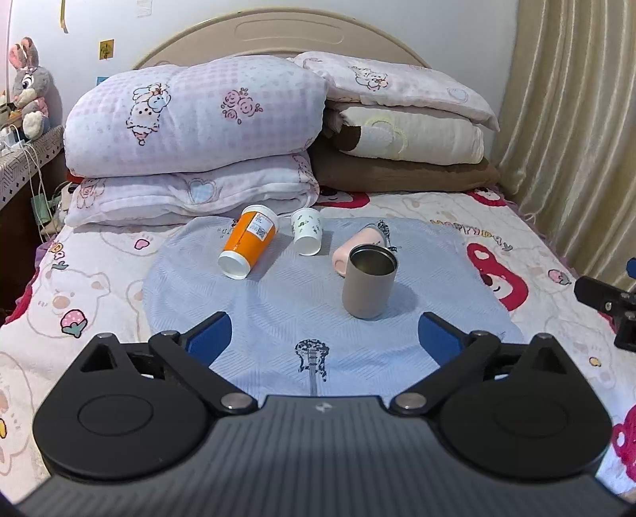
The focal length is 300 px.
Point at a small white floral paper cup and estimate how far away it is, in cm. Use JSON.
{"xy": [306, 230], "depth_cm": 58.1}
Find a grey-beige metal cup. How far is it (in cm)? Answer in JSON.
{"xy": [369, 280], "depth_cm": 42.9}
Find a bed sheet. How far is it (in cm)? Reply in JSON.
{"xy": [79, 298], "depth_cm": 44.5}
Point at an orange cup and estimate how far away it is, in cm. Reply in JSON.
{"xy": [248, 246], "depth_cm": 52.4}
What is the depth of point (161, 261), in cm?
54.7
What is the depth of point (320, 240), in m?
0.587
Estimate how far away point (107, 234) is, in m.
0.599
